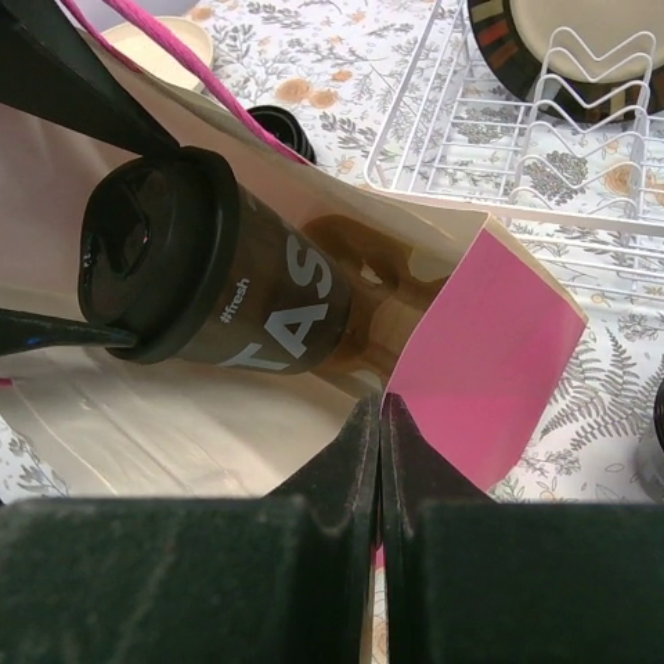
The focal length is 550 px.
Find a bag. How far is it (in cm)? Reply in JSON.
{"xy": [446, 358], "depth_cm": 15.6}
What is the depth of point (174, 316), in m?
0.196
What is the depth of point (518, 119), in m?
0.517
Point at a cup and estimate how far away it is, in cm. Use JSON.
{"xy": [194, 269], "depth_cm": 19.3}
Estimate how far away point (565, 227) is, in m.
0.455
